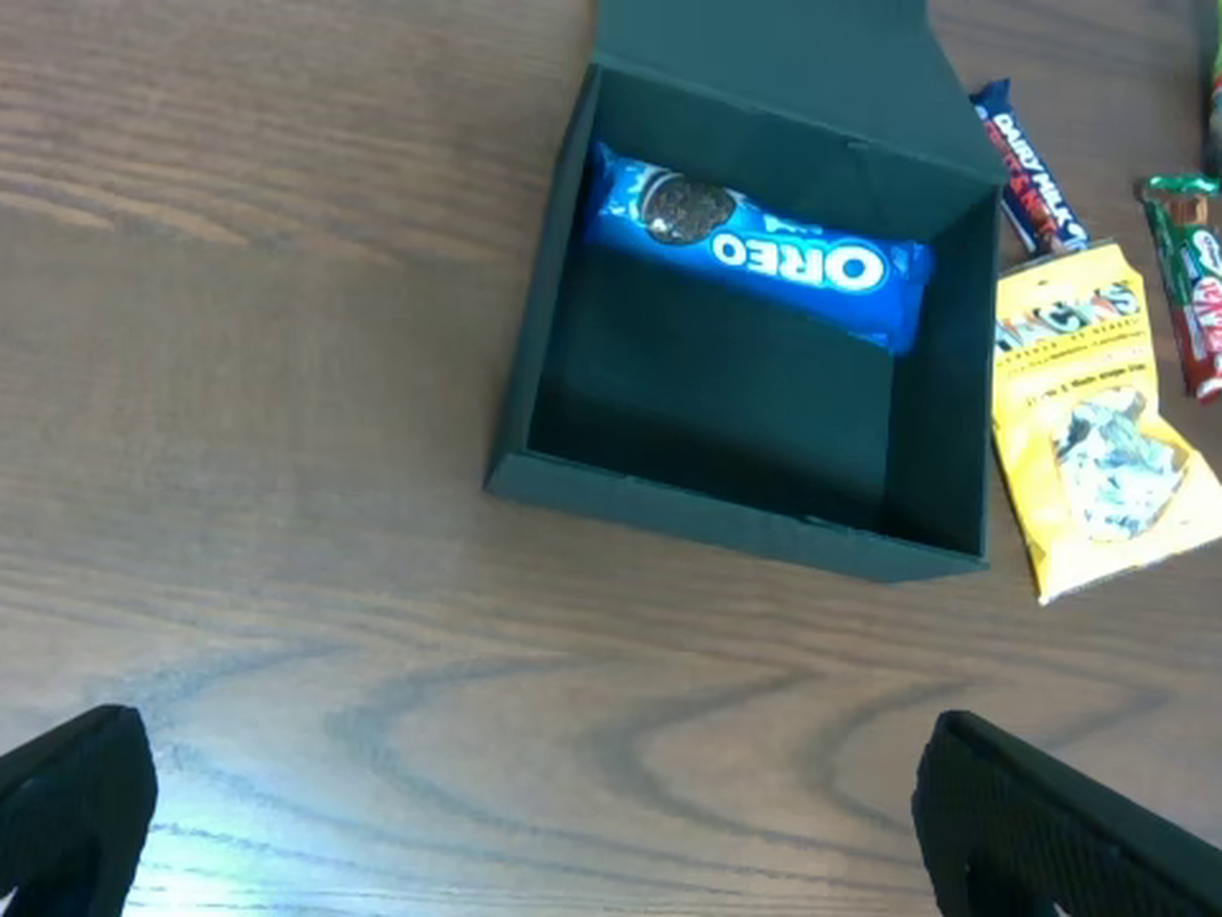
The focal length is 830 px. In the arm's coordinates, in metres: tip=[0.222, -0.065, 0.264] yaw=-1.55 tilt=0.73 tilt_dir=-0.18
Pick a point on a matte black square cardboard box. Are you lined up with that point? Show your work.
Matte black square cardboard box: at (711, 424)
Going straight down, the gripper lands at: (409, 694)
Error right in the image: about 0.141 m
Error up in the image: about 0.129 m
Image right, in the arm's axes = (cos(yaw), sin(yaw)) = (cos(-1.55), sin(-1.55)) = (0.021, -1.000)
Image up, in the arm's axes = (-sin(yaw), cos(yaw)) = (1.000, 0.021)
Move = error right * image right + error up * image up = 0.141 * (0.021, -1.000) + 0.129 * (1.000, 0.021) = (0.132, -0.138) m
Goal = tip + move = (0.222, -0.065) + (0.132, -0.138) = (0.354, -0.203) m
Distance to move = sqrt(0.132^2 + (-0.138)^2) = 0.191 m
Lined up (within 0.02 m)? 0.191 >= 0.02, so no
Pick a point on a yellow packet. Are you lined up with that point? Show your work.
Yellow packet: at (1118, 495)
Going straight down, the gripper lands at: (409, 694)
Error right in the image: about 0.338 m
Error up in the image: about 0.097 m
Image right, in the arm's axes = (cos(yaw), sin(yaw)) = (cos(-1.55), sin(-1.55)) = (0.021, -1.000)
Image up, in the arm's axes = (-sin(yaw), cos(yaw)) = (1.000, 0.021)
Move = error right * image right + error up * image up = 0.338 * (0.021, -1.000) + 0.097 * (1.000, 0.021) = (0.104, -0.336) m
Goal = tip + move = (0.222, -0.065) + (0.104, -0.336) = (0.326, -0.401) m
Distance to move = sqrt(0.104^2 + (-0.336)^2) = 0.352 m
Lined up (within 0.02 m)? 0.352 >= 0.02, so no
